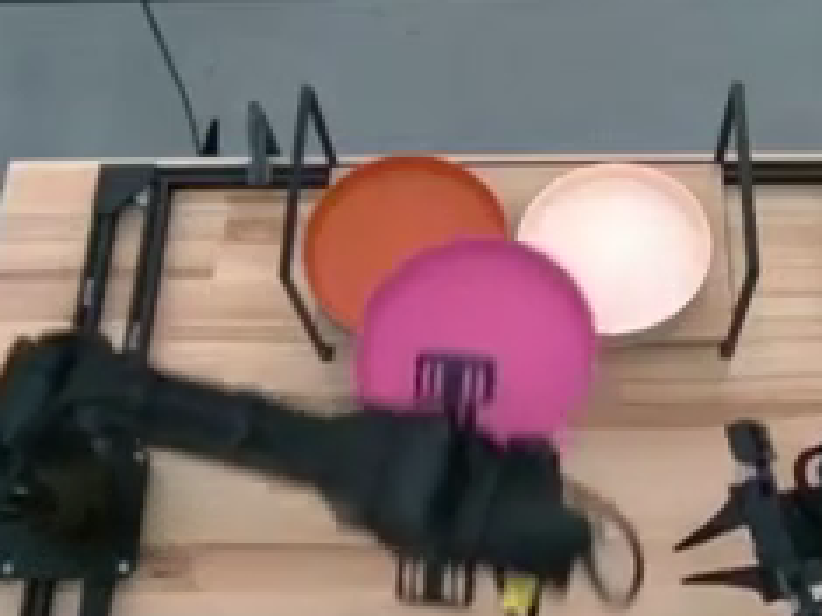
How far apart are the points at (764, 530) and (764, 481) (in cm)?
8.4
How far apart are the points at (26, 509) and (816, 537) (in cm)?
61.4
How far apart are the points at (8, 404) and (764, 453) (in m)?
0.523
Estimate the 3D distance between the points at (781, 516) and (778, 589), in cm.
9.1
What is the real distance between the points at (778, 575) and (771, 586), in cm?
1.0
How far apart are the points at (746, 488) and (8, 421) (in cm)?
51.4
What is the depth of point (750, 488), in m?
0.853
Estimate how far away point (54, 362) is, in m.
0.689
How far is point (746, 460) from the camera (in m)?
0.847
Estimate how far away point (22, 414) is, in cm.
67.3
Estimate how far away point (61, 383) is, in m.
0.687
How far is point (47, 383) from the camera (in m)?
0.683
